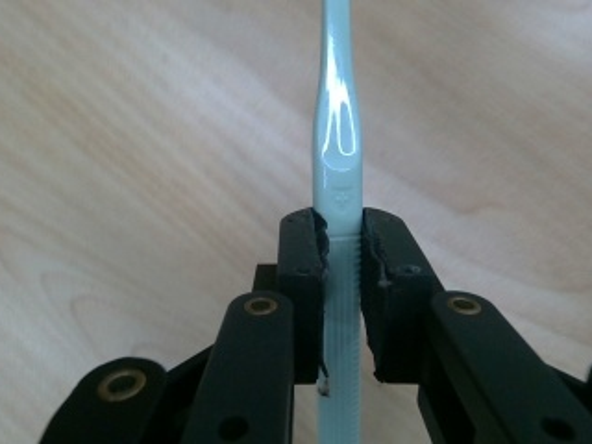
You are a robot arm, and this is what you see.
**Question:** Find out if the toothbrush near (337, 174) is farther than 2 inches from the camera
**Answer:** yes

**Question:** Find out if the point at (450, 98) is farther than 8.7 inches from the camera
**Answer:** no

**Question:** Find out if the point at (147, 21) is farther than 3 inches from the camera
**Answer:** yes

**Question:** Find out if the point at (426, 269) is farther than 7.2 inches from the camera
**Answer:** no

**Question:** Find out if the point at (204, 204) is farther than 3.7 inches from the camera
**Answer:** yes

